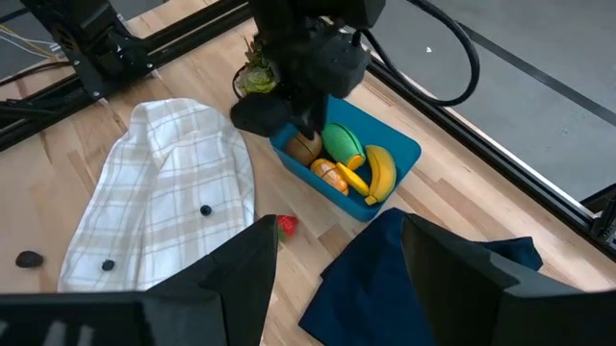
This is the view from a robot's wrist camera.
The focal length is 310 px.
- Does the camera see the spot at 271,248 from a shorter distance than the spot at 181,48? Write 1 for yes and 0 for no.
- 1
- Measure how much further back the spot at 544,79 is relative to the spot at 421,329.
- The gap is 1296mm.
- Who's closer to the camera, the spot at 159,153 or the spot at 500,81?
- The closer one is the spot at 159,153.
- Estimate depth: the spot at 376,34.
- That's 1899mm.
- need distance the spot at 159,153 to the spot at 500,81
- Around 1785mm.
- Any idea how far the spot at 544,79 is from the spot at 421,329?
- ~1841mm
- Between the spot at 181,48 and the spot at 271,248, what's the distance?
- It's about 654mm.
